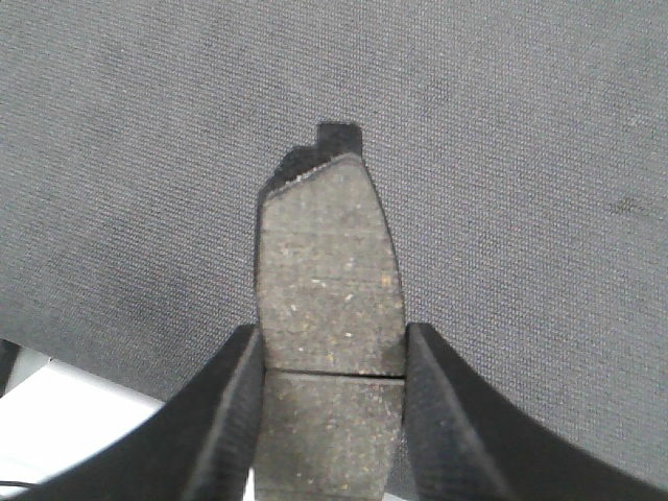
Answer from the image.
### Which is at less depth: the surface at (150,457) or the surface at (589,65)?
The surface at (150,457)

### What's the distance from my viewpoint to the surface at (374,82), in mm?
254 mm

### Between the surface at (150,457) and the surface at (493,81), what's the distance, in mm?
234 mm

